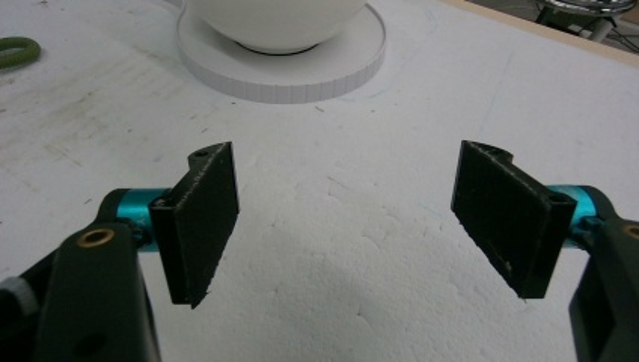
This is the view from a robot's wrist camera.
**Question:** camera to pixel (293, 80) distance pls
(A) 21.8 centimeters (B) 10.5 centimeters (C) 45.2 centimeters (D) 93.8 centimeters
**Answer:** (A) 21.8 centimeters

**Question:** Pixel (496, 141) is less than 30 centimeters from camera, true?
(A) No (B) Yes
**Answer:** (B) Yes

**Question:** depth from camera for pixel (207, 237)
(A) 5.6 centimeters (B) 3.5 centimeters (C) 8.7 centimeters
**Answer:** (C) 8.7 centimeters

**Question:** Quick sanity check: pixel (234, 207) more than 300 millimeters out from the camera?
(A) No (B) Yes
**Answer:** (A) No

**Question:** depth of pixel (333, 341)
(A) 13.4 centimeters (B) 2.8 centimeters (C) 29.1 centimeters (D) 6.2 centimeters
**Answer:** (A) 13.4 centimeters

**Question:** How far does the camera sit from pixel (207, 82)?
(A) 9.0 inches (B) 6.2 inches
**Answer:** (A) 9.0 inches

